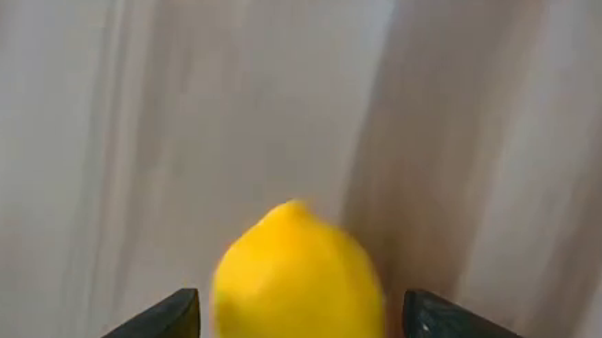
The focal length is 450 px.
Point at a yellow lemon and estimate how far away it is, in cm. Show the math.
Position in the image: (296, 286)
Opposite edges: (214, 330), (382, 324)
Apparent size = sqrt((382 - 214)**2 + (330 - 324)**2) = 168 px
True size ~ 4.3 cm
Depth = focal length * true size / apparent size = 450 * 4.3 / 168 = 11.5 cm
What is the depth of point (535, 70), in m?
0.132
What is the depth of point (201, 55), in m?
0.139
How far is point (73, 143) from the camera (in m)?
0.147
